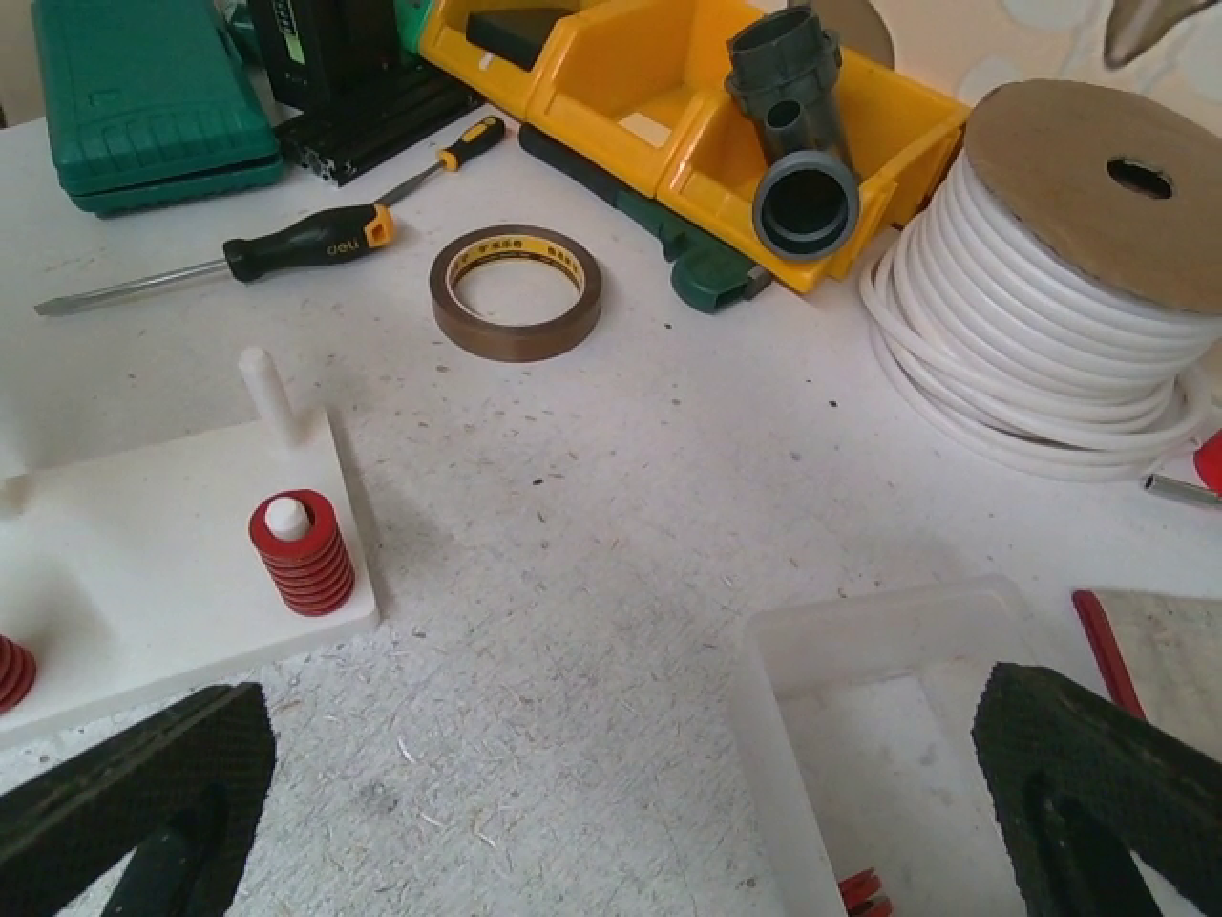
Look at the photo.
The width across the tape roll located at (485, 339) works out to 9.4 cm.
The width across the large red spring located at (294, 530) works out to 3.1 cm.
